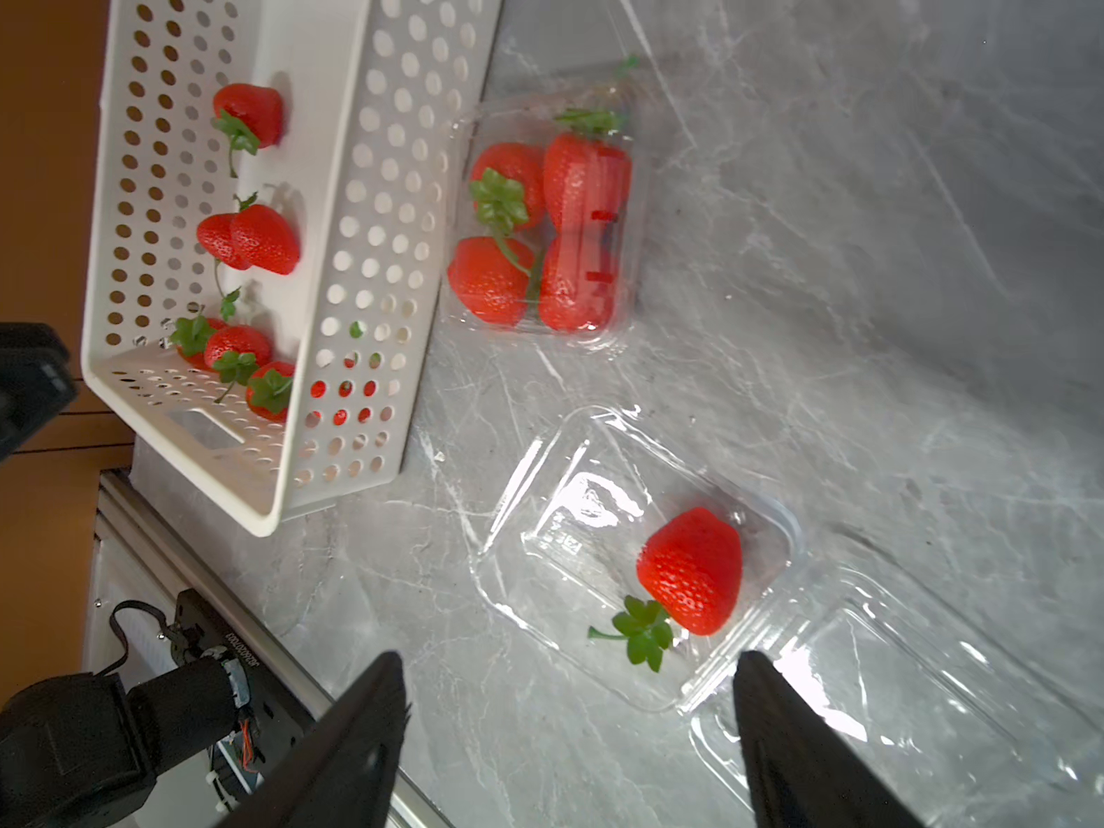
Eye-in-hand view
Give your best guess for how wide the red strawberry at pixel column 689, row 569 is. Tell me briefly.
About 4.1 centimeters, judging by the image.
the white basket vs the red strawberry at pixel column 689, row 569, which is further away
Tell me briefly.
The white basket, I'd say.
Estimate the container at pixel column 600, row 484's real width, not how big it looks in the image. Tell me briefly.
Probably around 13.2 centimeters.
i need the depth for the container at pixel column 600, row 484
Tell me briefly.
23.4 centimeters, roughly.
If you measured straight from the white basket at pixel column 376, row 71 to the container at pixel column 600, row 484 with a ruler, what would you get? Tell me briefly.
~20.1 centimeters
